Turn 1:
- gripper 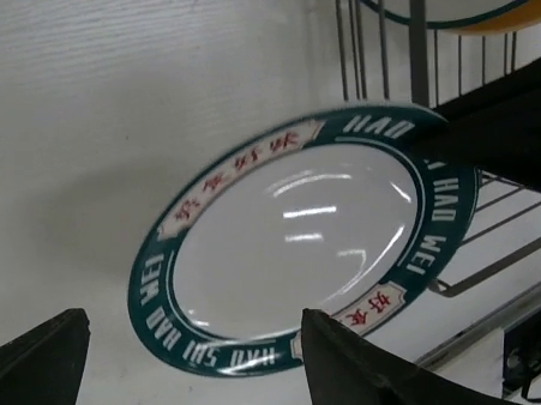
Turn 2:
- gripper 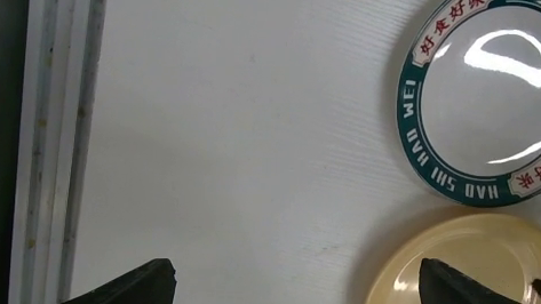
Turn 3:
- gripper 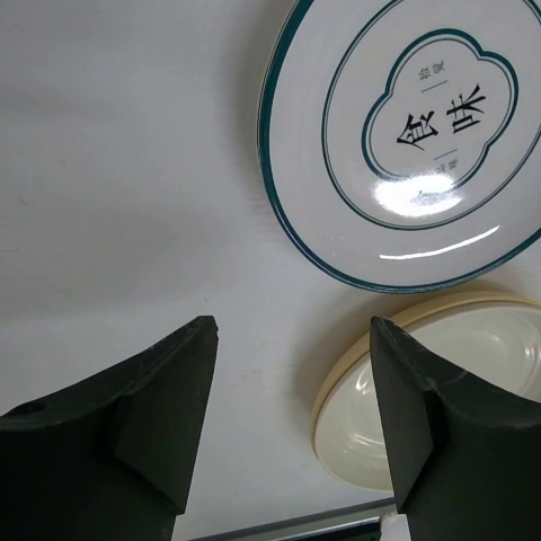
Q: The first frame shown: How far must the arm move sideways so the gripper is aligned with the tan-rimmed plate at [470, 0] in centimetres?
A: Right 16.8 centimeters
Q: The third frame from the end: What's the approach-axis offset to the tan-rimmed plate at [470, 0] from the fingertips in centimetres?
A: 22.7 centimeters
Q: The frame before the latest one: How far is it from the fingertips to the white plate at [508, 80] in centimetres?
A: 28.3 centimeters
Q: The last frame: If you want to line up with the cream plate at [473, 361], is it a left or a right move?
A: Right
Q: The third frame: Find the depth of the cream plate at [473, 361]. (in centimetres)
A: 32.7 centimeters
